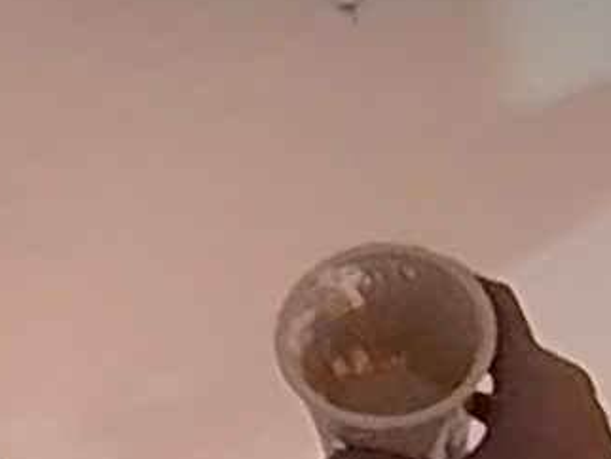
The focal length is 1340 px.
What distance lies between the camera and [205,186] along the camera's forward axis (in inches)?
62.09

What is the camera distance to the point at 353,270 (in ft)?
1.962

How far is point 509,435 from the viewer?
56.3cm

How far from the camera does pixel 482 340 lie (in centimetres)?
56.6

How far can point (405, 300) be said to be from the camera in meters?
0.608

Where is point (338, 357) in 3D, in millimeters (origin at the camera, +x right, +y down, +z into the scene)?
(16, 60, 632)

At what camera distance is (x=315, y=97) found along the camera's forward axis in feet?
4.413

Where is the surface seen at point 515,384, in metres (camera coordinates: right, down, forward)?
(0.088, 0.065, 0.564)

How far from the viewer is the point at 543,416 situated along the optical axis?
0.563m

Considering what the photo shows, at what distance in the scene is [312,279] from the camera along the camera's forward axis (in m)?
0.590

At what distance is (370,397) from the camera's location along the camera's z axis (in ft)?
2.079
